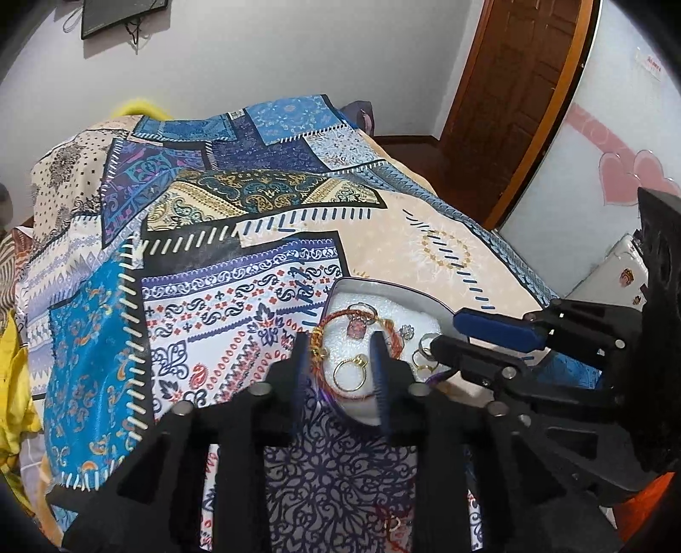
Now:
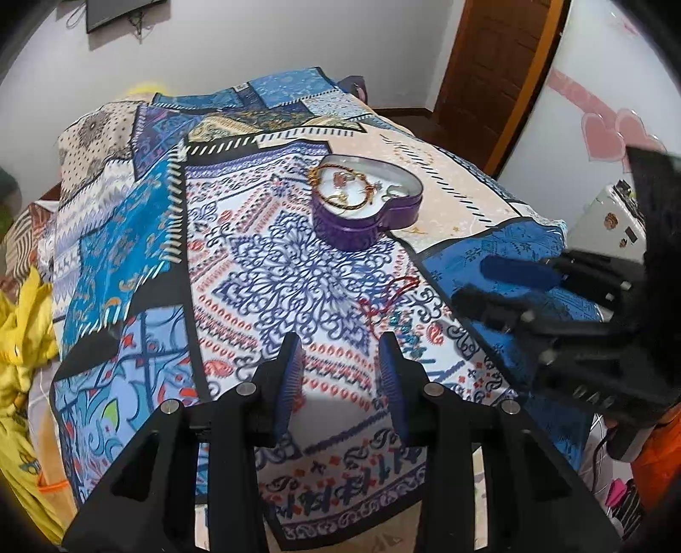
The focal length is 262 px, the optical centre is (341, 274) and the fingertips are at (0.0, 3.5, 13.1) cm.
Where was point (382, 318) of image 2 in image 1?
[400, 520]
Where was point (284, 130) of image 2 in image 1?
[278, 214]
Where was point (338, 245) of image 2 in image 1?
[351, 426]
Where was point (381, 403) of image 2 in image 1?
out of view
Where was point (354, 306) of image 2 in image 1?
[370, 511]
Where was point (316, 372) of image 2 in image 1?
out of view
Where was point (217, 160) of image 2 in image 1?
[184, 264]
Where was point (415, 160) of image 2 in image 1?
[449, 260]
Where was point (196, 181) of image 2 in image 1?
[156, 304]
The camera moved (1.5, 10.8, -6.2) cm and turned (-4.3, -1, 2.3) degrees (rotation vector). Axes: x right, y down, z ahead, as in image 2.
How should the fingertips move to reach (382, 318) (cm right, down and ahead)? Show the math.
In image 1: (400, 520)
Lens distortion: too large to triangulate
Depth by eye ≈ 17.2 cm
Right of the camera = (x - centre x) · depth / focal length = (382 - 341) · 17.2 / 262 = 2.7 cm
Down from the camera = (y - centre y) · depth / focal length = (318 - 274) · 17.2 / 262 = 2.9 cm
Offset = (right, down, depth) - fingertips = (2.7, 2.9, 17.2) - (0.0, 3.5, 13.1) = (2.7, -0.6, 4.1) cm
Would closing now pinch that exact spot? no
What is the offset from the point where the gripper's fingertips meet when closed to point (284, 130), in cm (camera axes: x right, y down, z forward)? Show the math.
In image 1: (278, 214)
Lens distortion: too large to triangulate
Depth by eye ≈ 28.0 cm
Right of the camera ≈ -6.9 cm
Down from the camera ≈ -17.5 cm
Offset = (right, down, depth) - fingertips = (-6.9, -17.5, 28.0) - (0.0, 3.5, 13.1) = (-6.9, -21.0, 14.9) cm
Would closing now pinch that exact spot? no
